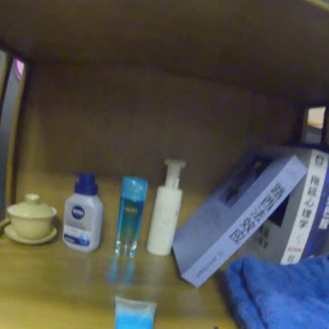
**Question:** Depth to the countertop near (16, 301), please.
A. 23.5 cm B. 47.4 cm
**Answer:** A

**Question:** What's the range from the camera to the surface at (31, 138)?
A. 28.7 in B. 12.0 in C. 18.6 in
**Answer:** C

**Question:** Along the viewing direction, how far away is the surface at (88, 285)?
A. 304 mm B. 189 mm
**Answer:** A

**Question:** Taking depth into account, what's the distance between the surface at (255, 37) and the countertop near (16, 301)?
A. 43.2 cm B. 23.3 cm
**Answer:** A

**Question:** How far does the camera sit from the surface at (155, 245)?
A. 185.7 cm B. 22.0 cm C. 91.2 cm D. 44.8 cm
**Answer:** D

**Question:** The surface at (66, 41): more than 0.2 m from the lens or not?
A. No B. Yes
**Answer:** B

